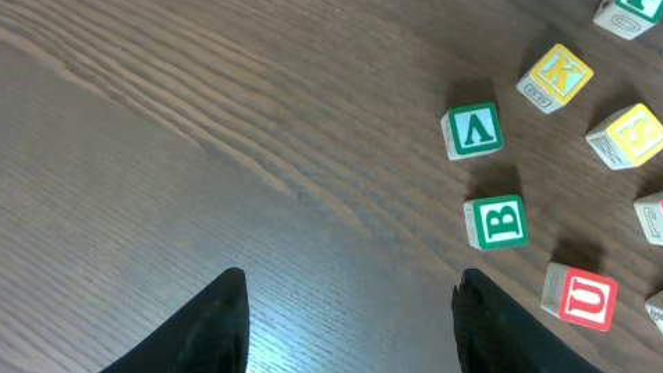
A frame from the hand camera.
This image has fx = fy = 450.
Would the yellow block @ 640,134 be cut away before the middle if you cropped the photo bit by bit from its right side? yes
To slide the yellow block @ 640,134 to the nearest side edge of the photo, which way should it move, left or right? right
